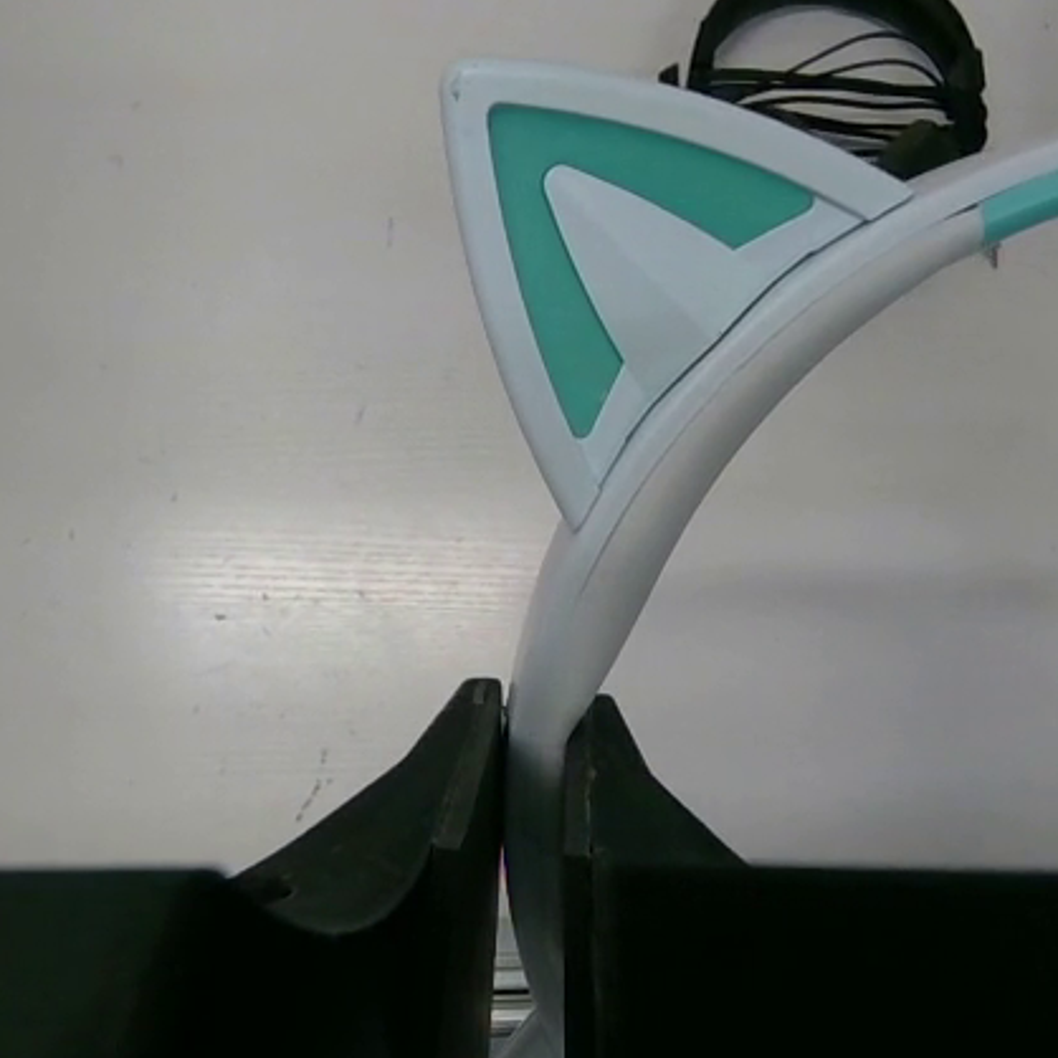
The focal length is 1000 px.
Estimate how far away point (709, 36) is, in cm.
52.2
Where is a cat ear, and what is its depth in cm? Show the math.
Pixel: (634, 211)
Opposite edges: (454, 70), (720, 338)
Size in the image = sqrt((720 - 454)^2 + (338 - 70)^2) = 378 px
Actual size: about 4.1 cm
Distance = focal length * actual size / size in the image = 1000 * 4.1 / 378 = 10.8 cm
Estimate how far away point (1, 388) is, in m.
0.525
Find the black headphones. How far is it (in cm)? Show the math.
Pixel: (909, 143)
Opposite edges: (687, 77), (983, 77)
Size in the image = 983 - 687 = 296 px
Actual size: about 16.0 cm
Distance = focal length * actual size / size in the image = 1000 * 16.0 / 296 = 54.1 cm
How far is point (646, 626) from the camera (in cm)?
53.7
